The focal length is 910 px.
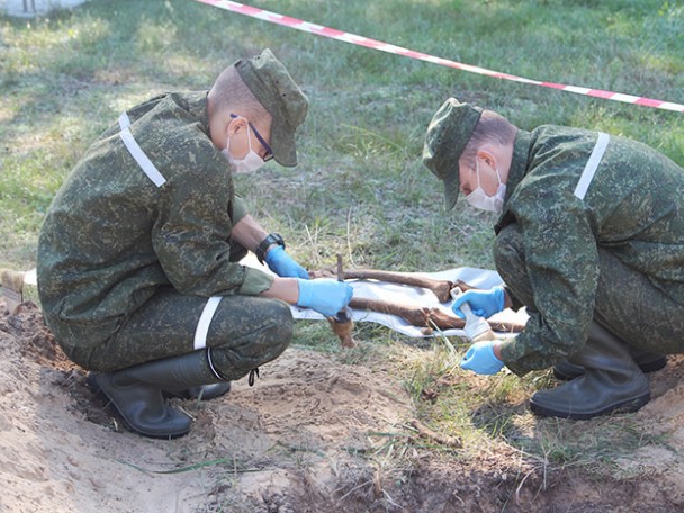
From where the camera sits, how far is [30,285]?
14.3ft

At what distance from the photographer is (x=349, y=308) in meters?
3.96

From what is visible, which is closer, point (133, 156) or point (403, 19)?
point (133, 156)

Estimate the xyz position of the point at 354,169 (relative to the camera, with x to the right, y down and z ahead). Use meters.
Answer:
(0.08, -0.56, 5.87)

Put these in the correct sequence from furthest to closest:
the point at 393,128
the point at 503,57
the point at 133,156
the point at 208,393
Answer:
the point at 503,57, the point at 393,128, the point at 208,393, the point at 133,156

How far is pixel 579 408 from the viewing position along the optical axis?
341 cm

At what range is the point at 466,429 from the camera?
3411mm

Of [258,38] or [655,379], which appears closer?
[655,379]

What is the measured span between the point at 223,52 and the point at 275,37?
605mm

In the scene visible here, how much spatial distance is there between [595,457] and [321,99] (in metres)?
4.55

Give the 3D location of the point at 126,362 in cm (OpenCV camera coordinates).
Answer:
(-78, 38, 328)

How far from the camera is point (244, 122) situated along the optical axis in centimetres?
318

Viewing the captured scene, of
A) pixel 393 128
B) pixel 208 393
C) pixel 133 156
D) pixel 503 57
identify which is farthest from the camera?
pixel 503 57

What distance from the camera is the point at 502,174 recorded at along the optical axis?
3222 mm

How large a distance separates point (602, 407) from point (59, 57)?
21.4 feet

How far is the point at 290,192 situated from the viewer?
5.60 m

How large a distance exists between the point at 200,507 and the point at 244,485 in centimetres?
17

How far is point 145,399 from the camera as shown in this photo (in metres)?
3.34

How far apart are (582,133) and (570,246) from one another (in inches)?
18.5

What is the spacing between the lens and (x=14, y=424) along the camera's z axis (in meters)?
3.02

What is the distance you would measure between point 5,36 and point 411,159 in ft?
16.8

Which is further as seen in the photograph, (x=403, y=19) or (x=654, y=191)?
(x=403, y=19)

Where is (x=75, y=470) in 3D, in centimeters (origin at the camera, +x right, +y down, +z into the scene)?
(-86, 69, 293)
